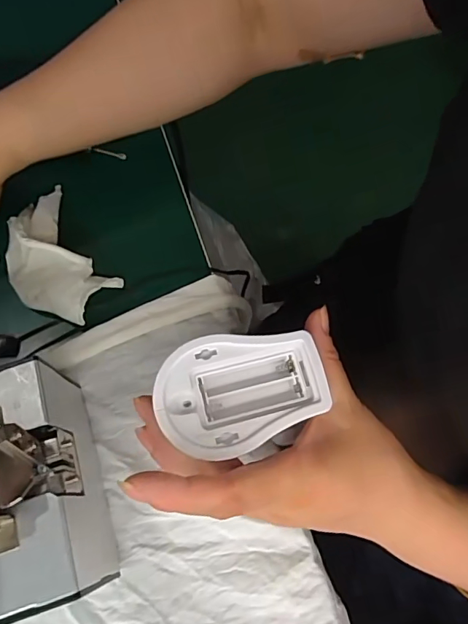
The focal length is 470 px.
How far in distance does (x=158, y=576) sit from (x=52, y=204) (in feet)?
0.958

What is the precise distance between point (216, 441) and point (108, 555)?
12.6 cm

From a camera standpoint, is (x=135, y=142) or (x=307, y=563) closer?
(x=307, y=563)

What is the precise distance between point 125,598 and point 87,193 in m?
0.306

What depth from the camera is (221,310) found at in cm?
35.8

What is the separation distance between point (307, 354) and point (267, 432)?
1.86 inches

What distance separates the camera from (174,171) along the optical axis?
390 millimetres

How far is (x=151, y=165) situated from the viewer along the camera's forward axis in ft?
1.274

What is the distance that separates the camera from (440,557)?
251 millimetres

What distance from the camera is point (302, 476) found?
22.6 cm

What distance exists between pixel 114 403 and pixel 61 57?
0.241m

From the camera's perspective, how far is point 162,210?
0.393 m

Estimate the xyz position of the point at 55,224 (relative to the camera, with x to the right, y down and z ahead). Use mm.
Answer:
(-145, -71, 378)

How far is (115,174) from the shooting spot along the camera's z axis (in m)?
0.397

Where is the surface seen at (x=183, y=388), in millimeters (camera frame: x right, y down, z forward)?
(-26, 40, 243)

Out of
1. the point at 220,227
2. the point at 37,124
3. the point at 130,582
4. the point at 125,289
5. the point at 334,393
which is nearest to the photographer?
the point at 334,393

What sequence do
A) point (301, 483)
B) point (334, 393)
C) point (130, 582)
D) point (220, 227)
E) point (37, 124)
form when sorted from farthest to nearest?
point (220, 227)
point (37, 124)
point (130, 582)
point (334, 393)
point (301, 483)

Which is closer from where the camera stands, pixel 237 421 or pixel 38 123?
pixel 237 421

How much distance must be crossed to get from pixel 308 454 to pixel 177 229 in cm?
22.1

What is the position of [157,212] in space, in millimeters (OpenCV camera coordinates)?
(-64, -84, 393)

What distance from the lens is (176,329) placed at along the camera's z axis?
350 millimetres

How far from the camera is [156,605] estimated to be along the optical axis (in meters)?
0.286

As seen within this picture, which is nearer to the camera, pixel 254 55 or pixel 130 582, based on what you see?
pixel 130 582
